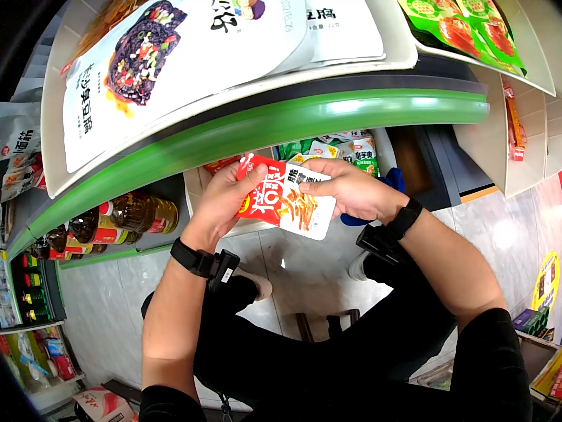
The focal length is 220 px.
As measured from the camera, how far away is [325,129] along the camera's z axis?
0.622 ft

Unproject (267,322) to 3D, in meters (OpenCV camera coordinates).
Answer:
(-0.055, 0.412, 0.723)

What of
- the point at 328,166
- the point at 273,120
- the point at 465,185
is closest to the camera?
the point at 273,120

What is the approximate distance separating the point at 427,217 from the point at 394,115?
0.13 m

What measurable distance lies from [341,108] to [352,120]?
0.02 metres

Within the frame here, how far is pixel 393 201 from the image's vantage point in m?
0.24

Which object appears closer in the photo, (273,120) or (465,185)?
(273,120)

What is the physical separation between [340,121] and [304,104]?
0.04 metres

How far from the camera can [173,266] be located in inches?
10.44

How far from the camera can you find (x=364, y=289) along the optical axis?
2.311 ft

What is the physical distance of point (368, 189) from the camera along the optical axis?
0.25 metres

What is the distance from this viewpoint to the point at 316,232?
29.9cm

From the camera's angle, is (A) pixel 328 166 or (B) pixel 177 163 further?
(A) pixel 328 166

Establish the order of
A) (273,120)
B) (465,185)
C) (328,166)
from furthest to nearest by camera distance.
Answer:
(465,185), (328,166), (273,120)

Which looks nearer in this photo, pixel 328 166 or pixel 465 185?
pixel 328 166

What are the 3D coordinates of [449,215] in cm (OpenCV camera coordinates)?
(68.4, 2.1, 68.7)

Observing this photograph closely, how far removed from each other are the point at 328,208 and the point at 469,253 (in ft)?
0.68

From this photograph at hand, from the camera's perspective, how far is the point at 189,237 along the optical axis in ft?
0.90

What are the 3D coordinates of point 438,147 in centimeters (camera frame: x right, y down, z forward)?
(31.0, -12.8, 33.2)

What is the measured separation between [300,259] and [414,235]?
0.54m

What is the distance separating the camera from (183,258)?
256 mm

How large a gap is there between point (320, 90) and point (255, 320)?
0.78 meters

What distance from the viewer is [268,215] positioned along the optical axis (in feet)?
0.95
